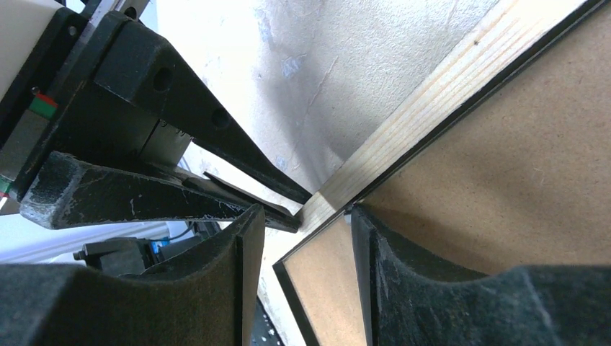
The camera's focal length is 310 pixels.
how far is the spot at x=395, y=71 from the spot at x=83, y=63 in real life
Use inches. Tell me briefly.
Roughly 4 inches in a straight line.

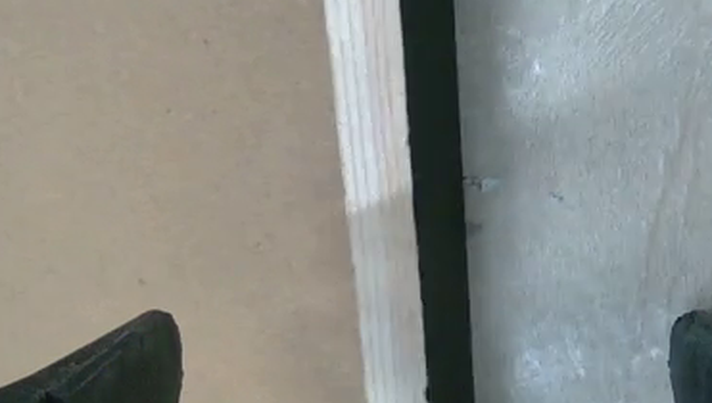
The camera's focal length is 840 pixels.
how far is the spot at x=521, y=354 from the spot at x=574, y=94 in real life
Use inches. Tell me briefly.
Roughly 2 inches in a straight line.

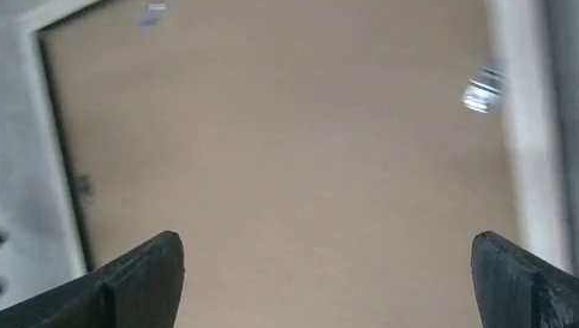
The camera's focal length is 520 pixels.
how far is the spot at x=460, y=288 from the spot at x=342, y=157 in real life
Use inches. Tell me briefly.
Roughly 3 inches in a straight line.

